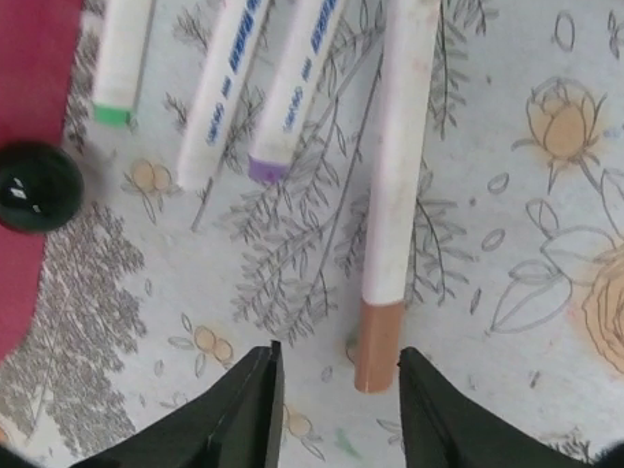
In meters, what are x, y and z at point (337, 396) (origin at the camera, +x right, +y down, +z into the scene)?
(0.009, 0.054, 0.194)

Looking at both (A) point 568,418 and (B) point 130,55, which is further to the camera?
(B) point 130,55

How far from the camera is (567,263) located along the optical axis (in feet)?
0.500

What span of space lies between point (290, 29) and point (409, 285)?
8.0 cm

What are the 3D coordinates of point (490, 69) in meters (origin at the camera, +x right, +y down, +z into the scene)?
(0.046, -0.042, 0.150)

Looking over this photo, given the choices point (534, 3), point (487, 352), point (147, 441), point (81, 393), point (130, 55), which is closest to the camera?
point (147, 441)

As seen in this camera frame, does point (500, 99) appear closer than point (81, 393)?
Yes

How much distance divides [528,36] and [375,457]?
13.7cm

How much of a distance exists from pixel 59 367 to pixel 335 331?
133 millimetres

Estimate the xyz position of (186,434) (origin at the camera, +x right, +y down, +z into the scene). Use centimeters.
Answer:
(-1.8, 3.0, 8.6)

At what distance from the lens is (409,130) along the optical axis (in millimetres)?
154

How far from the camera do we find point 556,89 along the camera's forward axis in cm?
14.4

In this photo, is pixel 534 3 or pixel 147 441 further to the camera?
pixel 534 3

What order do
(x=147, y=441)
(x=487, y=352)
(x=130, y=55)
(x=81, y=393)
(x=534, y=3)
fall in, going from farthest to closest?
1. (x=81, y=393)
2. (x=130, y=55)
3. (x=487, y=352)
4. (x=534, y=3)
5. (x=147, y=441)

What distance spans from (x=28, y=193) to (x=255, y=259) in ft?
0.235

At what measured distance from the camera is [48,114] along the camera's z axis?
0.206m

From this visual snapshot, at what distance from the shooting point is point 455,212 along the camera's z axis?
162 mm

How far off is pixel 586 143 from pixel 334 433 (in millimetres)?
122

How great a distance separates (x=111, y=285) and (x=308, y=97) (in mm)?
110

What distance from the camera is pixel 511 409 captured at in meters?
0.169

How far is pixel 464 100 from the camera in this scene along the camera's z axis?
0.154 m

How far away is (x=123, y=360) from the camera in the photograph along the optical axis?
0.766 ft

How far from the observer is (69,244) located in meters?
0.229
